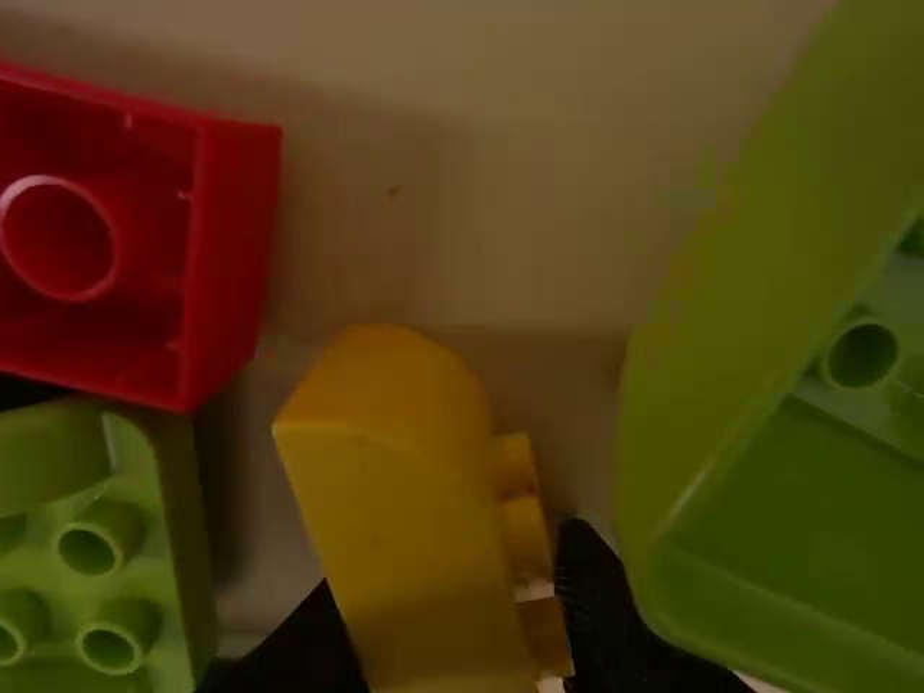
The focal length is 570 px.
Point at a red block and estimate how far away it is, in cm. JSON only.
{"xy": [139, 202], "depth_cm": 6.3}
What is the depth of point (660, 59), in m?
0.071
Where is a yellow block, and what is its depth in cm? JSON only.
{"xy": [386, 443], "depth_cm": 6.0}
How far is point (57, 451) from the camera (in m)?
0.066
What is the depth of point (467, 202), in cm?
7.8
